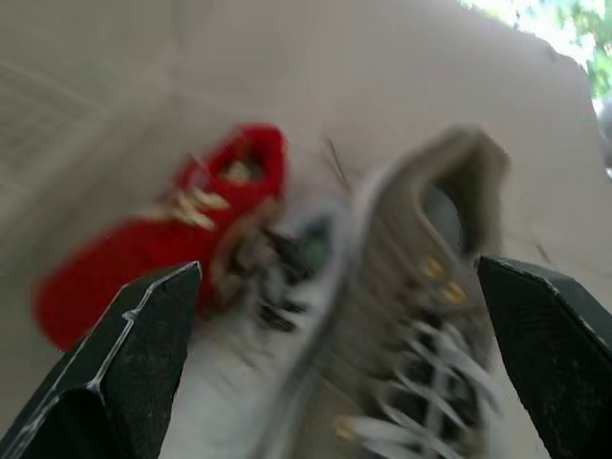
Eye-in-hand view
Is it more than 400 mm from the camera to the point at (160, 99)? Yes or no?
No.
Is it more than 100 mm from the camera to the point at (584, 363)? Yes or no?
No.
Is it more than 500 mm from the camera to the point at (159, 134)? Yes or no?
No.
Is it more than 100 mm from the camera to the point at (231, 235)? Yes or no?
Yes.
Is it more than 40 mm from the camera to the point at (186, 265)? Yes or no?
Yes.
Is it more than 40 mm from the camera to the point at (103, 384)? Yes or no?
Yes.
